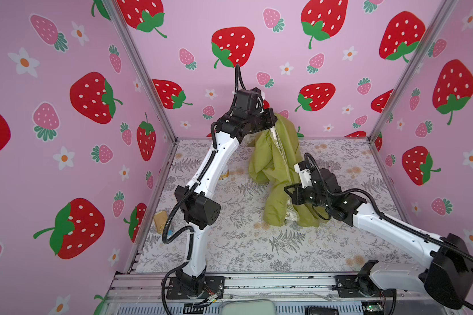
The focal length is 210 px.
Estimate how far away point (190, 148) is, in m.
1.197
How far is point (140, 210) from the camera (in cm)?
94.4
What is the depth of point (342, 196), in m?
0.620
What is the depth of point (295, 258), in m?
0.824
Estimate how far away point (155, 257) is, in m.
0.830
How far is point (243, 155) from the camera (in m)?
1.161
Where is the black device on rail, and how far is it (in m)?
(310, 312), 0.712 m
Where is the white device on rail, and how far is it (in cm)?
(239, 308), 68.5 cm
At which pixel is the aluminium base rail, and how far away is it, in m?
(348, 287), 0.751 m
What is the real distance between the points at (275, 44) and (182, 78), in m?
0.453
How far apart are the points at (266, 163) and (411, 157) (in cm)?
67.1
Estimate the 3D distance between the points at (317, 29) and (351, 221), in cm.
73.5
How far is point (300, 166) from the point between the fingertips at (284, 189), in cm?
12.8
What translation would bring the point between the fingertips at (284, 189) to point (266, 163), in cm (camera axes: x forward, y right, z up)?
8.5, -6.9, 9.6
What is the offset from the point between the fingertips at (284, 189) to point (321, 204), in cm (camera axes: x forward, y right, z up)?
-14.7, 9.9, -2.6
